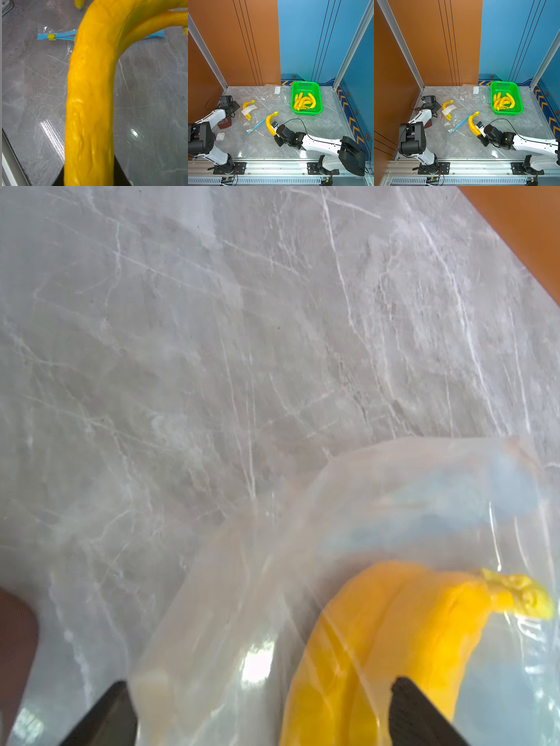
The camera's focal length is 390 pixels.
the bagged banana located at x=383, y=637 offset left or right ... right 0.047 m
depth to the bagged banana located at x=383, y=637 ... 0.156 m
